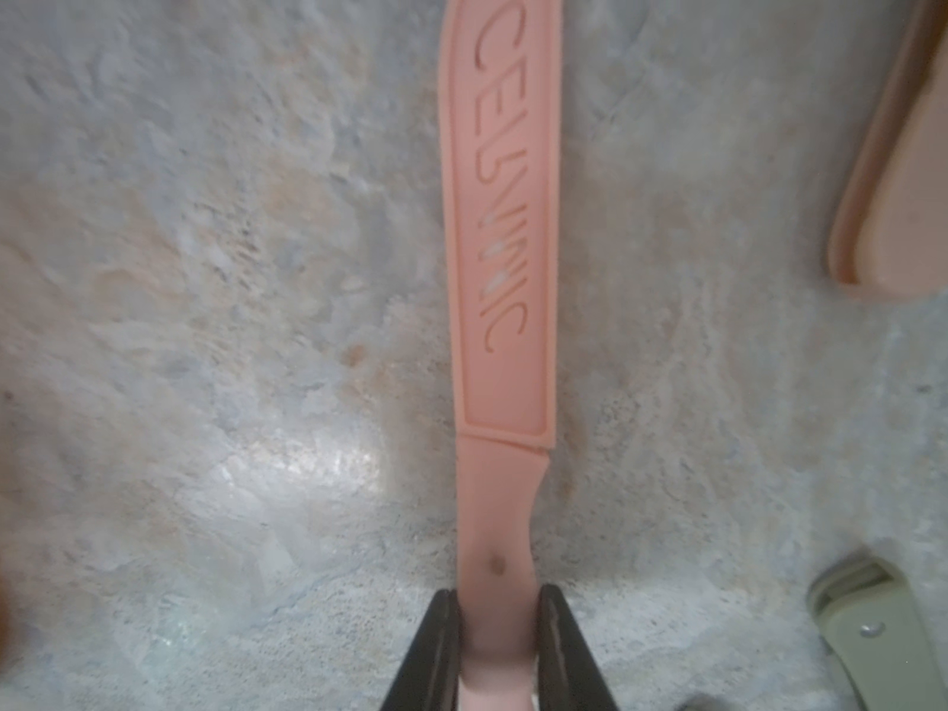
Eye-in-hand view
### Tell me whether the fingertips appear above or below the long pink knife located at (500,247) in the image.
Below

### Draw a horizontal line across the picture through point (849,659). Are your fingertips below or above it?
Above

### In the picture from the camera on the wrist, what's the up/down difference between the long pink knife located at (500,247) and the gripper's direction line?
7.5 centimetres up

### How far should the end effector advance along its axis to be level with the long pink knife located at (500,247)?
About 0.9 centimetres

